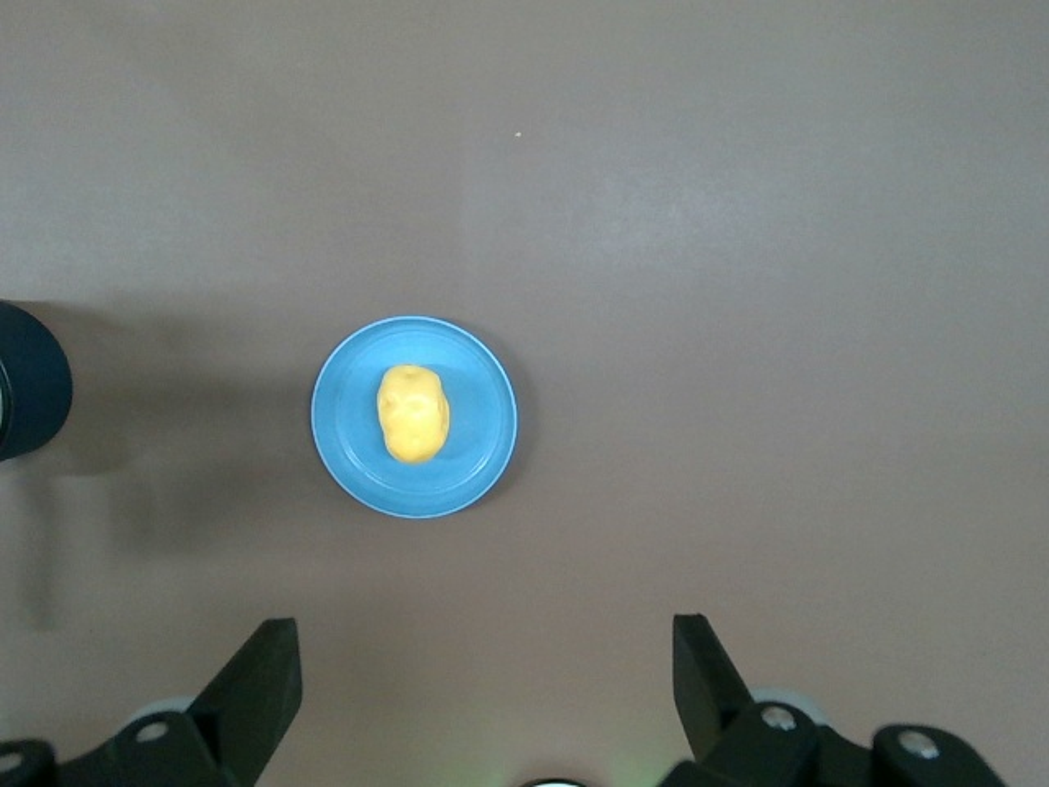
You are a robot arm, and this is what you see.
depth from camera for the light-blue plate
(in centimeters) 62.7
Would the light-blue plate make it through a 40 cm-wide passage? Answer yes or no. Yes
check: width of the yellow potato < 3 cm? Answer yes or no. No
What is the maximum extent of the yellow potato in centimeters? 8.8
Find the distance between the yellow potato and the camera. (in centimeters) 56.2
